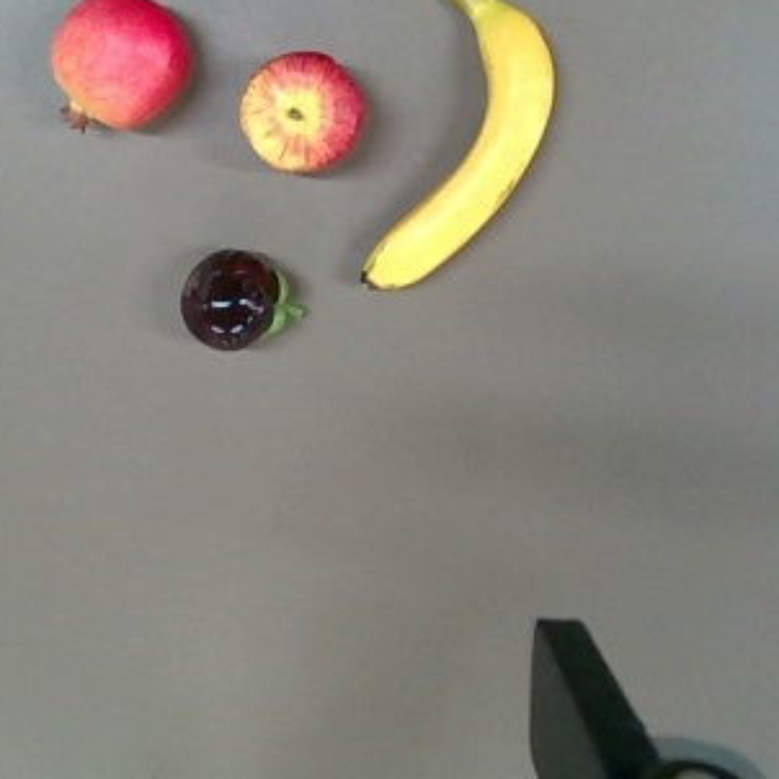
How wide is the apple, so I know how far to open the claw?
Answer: Approximately 68mm.
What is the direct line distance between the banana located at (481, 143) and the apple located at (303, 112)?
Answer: Approximately 108mm.
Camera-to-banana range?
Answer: Approximately 586mm.
